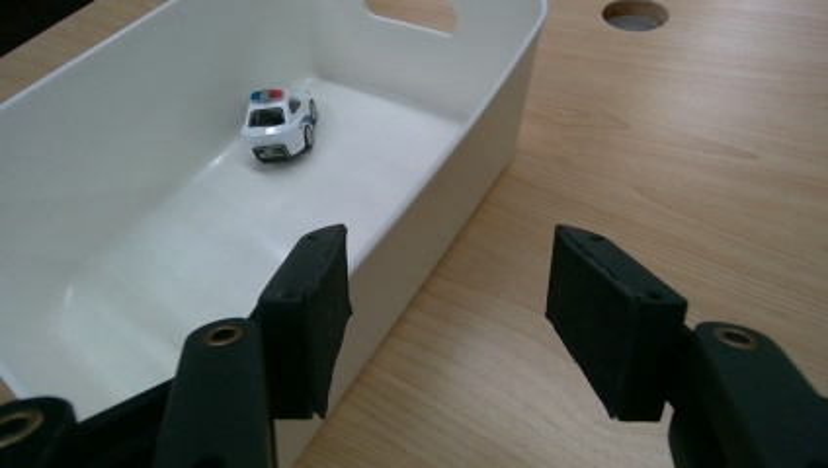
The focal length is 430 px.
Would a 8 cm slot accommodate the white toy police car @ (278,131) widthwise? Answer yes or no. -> Yes
